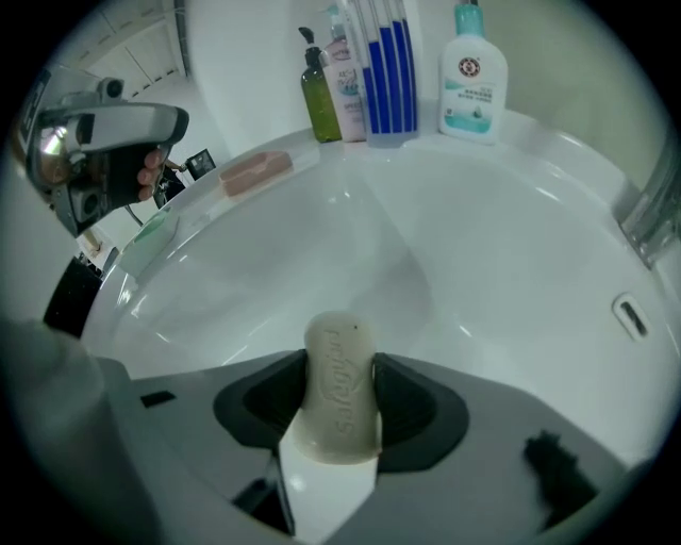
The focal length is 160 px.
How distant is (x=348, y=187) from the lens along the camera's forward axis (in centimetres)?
15.4

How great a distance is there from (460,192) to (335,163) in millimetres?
125

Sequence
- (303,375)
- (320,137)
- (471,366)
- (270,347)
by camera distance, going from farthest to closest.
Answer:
(320,137)
(270,347)
(471,366)
(303,375)

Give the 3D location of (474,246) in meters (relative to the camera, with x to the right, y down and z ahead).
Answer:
(0.103, -0.021, 0.102)

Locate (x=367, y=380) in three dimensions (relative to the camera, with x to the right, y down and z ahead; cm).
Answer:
(1.5, 6.3, 8.3)

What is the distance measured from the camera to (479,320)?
0.383 ft

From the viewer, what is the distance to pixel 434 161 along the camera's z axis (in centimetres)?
9.7

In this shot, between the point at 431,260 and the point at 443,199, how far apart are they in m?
0.057

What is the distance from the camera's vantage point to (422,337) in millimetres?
142

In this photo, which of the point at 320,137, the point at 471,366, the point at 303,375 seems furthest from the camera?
the point at 320,137

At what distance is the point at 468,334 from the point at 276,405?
169 mm

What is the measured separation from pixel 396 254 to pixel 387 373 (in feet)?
0.401

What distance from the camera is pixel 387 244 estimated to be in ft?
0.552

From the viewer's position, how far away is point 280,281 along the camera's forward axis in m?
0.180

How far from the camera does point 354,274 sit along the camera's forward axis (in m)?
0.183

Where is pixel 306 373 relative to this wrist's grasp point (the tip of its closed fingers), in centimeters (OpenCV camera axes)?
(-1.4, 0.9, -1.7)

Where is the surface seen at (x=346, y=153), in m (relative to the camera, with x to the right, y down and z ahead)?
(0.006, -0.140, 0.160)

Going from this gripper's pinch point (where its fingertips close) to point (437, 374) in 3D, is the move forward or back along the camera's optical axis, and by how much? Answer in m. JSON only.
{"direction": "back", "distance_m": 0.048}

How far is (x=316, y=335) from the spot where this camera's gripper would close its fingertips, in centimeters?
1.7

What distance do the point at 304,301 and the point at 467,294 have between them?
167 millimetres

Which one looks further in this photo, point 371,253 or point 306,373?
point 371,253

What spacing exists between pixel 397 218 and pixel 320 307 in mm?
124

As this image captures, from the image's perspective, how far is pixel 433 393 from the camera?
47 millimetres

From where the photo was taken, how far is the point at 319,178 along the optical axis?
14.9 cm

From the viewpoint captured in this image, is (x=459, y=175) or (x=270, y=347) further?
(x=270, y=347)

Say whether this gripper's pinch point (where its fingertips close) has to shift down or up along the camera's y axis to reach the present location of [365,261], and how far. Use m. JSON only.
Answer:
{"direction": "up", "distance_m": 0.068}
